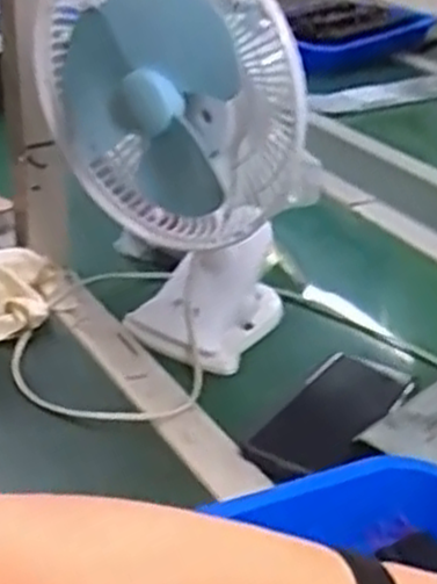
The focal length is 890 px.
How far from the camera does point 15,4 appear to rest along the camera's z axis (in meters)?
0.727

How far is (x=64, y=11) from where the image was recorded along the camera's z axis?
2.108ft

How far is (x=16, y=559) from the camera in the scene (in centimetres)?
27.0

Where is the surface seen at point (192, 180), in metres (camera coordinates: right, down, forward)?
(-0.017, -0.073, 0.605)

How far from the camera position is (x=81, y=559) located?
279 millimetres

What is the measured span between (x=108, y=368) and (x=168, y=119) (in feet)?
0.737

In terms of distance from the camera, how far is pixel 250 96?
2.035 ft

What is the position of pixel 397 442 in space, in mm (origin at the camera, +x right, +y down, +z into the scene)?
(118, 101, 582)

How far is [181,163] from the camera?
1.985 ft

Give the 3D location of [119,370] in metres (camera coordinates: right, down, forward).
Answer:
(-0.080, 0.064, 0.710)

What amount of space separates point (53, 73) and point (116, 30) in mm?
97

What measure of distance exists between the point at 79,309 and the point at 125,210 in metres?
0.145

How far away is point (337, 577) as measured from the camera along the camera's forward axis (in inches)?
12.33

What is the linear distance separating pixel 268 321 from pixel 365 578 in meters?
0.447

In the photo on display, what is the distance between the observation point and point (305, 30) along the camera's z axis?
166.8 centimetres

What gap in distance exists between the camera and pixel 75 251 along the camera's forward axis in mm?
867
